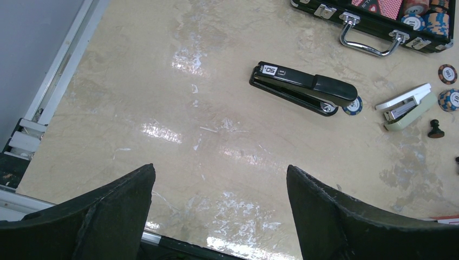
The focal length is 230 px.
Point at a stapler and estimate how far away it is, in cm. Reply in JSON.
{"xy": [321, 93], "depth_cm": 31.8}
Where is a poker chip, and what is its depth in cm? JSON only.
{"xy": [446, 70], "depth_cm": 43.7}
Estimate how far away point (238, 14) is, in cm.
38.0
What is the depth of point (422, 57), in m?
0.435
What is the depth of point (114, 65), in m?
0.336
